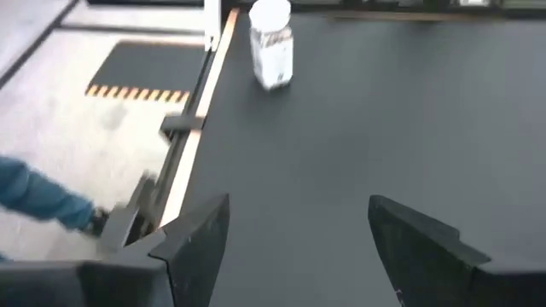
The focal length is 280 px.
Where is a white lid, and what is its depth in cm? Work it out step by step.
Pixel: (274, 13)
Edges: (249, 16), (289, 16)
Size in the image = 289 - 249 = 40 px
True size ~ 4.6 cm
Distance from the camera = focal length * true size / size in the image = 280 * 4.6 / 40 = 32.2 cm
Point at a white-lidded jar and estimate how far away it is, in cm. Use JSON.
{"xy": [271, 38], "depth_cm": 32.4}
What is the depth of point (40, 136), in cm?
141.1
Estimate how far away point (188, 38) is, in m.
1.768
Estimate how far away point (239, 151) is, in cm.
34.4
